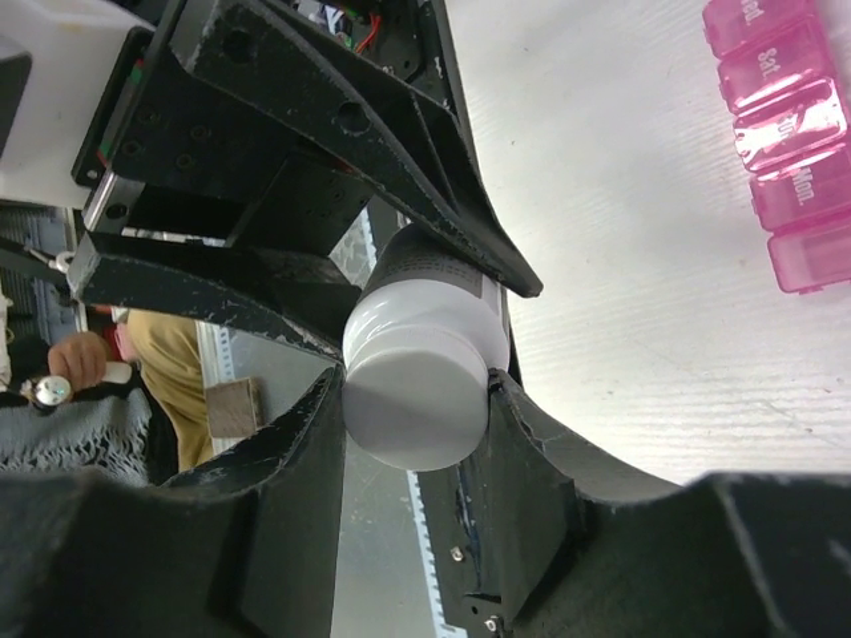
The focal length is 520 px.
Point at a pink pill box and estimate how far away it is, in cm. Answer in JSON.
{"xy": [790, 59], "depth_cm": 21.8}
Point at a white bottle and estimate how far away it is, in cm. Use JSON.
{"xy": [427, 328], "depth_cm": 13.2}
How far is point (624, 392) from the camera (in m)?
0.306
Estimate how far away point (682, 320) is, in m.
0.279
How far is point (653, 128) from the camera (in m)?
0.283
